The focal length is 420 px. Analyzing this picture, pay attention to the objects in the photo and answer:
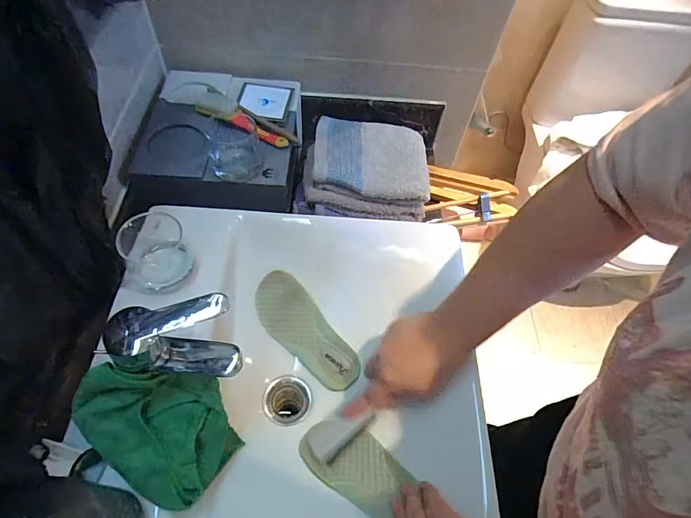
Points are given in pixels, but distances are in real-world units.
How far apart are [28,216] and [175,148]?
30.2cm

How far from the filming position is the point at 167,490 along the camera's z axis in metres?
0.391

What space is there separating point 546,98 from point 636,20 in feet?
0.972

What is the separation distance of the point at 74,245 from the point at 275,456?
0.327 meters

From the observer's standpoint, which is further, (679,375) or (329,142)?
(329,142)

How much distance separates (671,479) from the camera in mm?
196

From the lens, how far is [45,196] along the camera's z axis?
0.396m

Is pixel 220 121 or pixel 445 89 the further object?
pixel 445 89

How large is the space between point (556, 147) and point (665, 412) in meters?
1.103

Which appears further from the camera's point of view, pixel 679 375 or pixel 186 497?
pixel 186 497

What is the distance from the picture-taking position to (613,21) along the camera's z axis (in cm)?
110.6

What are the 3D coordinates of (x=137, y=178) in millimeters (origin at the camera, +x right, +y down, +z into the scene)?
(-297, -115, 597)

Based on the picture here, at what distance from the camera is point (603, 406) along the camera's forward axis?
248mm

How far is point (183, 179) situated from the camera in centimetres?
61.2

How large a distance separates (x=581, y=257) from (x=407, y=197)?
0.878 ft

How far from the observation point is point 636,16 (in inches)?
43.53

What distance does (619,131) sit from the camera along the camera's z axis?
33.7 cm

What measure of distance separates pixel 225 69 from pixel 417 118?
0.374m

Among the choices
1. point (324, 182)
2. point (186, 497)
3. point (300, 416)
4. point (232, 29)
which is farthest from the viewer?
point (232, 29)

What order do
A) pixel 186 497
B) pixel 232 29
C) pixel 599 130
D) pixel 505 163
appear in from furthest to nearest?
pixel 505 163 > pixel 599 130 > pixel 232 29 > pixel 186 497

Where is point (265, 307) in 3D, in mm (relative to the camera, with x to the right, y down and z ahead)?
(-110, 66, 573)

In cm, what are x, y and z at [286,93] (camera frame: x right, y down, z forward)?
(-10.1, -28.4, 71.8)

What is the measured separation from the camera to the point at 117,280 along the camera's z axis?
19.61 inches
